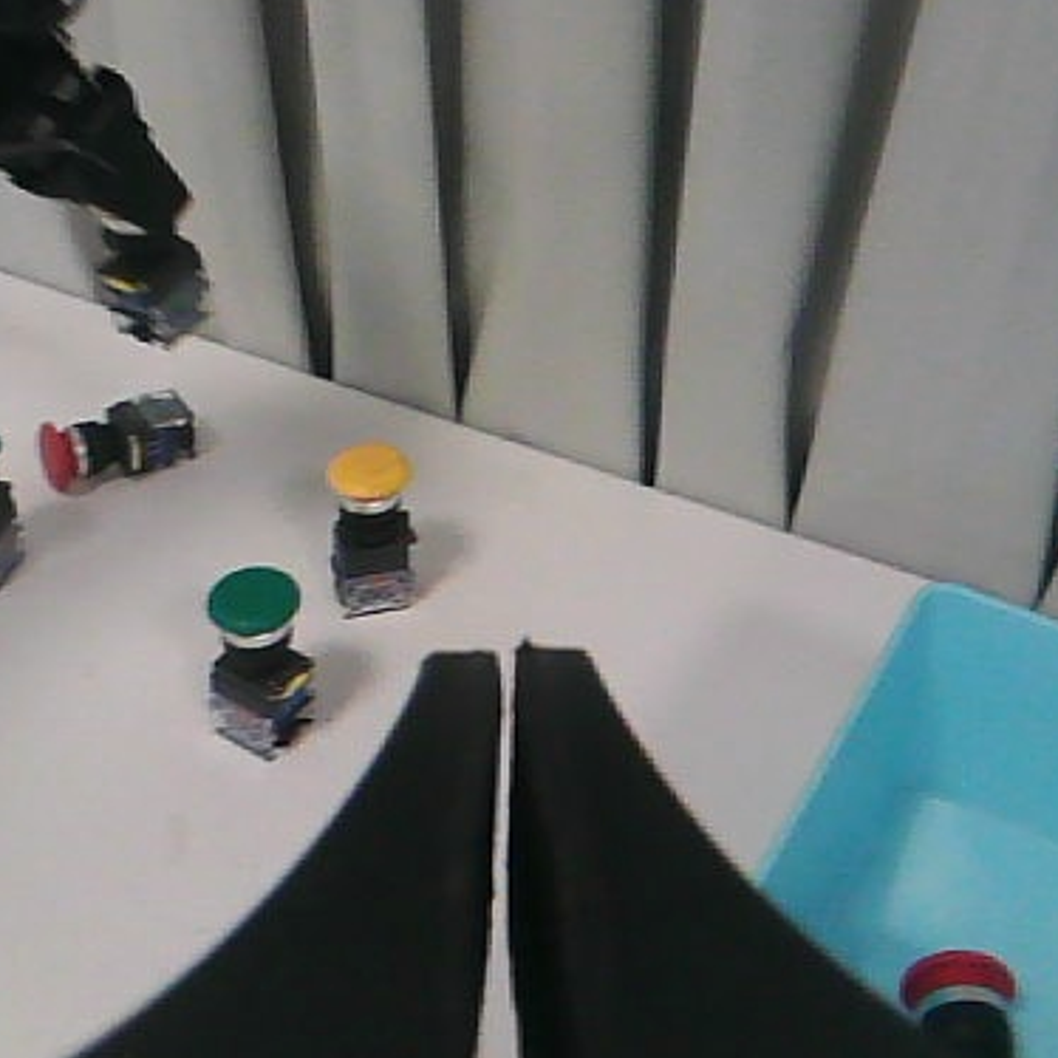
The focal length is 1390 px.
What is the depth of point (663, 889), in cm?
7.8
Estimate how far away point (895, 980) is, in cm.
51.5
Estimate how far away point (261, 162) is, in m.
0.782
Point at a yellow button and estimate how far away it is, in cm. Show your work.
Position in the image: (369, 473)
Endpoints: (329, 471), (411, 471)
Apparent size = 411 − 329 = 82 px
Actual size ≈ 3.8 cm
Depth = focal length × actual size / apparent size = 1390 × 3.8 / 82 = 64.4 cm
